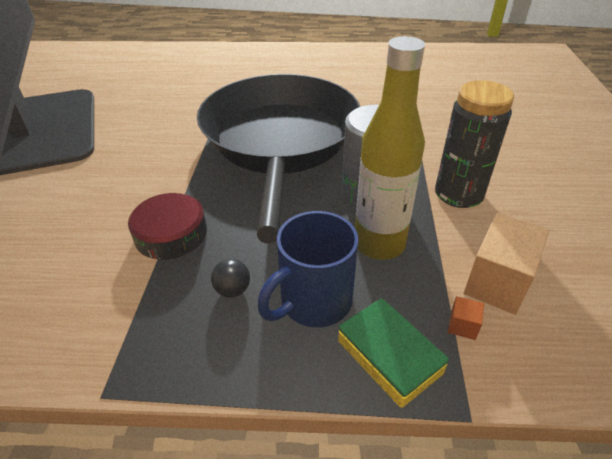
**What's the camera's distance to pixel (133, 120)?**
75.6 cm

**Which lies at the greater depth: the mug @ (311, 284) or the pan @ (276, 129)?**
the pan

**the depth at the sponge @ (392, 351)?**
41.0 cm

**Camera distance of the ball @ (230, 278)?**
46.1 cm

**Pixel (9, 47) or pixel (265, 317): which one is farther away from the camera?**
pixel (9, 47)

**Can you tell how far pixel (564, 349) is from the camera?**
43.9 cm

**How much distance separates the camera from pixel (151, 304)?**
48.2 cm

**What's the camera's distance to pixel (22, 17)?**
78.5 cm

